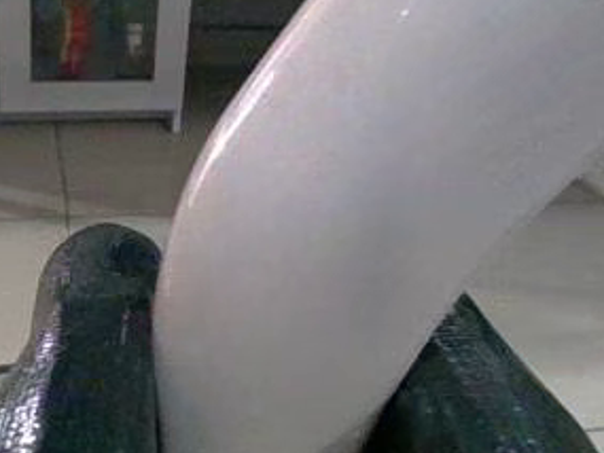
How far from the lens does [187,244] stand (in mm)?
68

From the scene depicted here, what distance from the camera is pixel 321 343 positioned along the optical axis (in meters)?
0.063

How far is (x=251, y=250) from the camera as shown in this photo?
0.207 feet

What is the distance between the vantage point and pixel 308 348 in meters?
0.064

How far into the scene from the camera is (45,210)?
49.01 inches

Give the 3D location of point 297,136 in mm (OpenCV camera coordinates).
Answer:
(-1, -6, 62)

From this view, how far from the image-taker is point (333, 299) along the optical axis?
0.062 metres

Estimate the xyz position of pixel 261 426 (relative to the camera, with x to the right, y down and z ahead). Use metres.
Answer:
(-0.003, 0.015, 0.067)

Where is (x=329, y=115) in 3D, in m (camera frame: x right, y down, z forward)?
(0.002, -0.008, 0.061)

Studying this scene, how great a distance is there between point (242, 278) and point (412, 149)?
1.5cm

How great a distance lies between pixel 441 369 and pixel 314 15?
2.8 cm

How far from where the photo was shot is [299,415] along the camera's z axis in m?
0.066

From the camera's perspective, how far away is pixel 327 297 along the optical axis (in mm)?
62

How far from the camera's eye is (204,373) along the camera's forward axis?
0.067m
